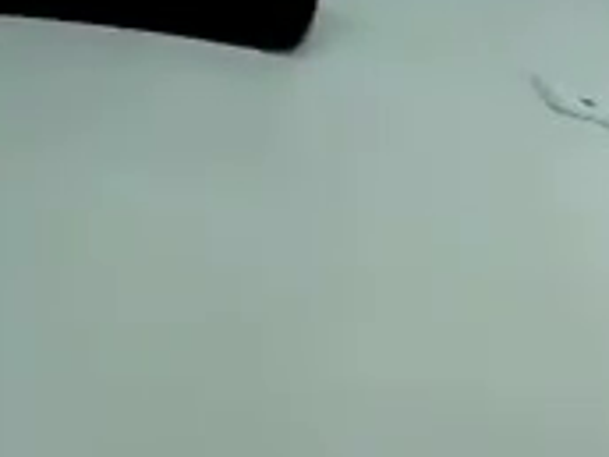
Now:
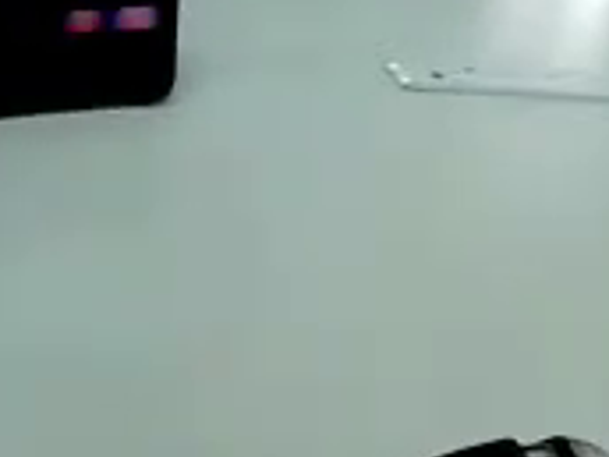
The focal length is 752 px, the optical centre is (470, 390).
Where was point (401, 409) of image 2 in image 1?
[449, 447]
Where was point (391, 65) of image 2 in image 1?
[541, 83]
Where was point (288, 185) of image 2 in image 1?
[397, 172]
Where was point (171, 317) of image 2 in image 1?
[223, 273]
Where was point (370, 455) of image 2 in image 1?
out of view
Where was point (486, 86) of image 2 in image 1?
out of view
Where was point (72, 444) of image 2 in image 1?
[64, 381]
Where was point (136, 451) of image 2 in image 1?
[130, 410]
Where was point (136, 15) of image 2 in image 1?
out of view
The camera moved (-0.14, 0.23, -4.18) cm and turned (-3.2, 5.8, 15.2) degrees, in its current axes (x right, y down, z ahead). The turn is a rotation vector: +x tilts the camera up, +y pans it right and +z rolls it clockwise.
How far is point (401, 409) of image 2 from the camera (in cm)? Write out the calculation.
In image 1: (449, 447)
Lens distortion: small
Corrected for the turn = (449, 447) rotated by (3.2, -5.8, -15.2) degrees = (384, 419)
Parallax in x = 384 - 401 = -17 px
Pixels from centre = 384 - 470 = -86 px
Depth = (focal length · move right - pixels from centre · move ahead) / parallax = (752 · (-0.14) - (-86) · (-4.18)) / (-17) = (-105.28 - 359.48) / (-17) = -464.76 / (-17) = 27.3 cm
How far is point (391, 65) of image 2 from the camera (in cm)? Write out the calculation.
In image 1: (541, 83)
Lens distortion: too large to triangulate
Depth ≈ 52.4 cm
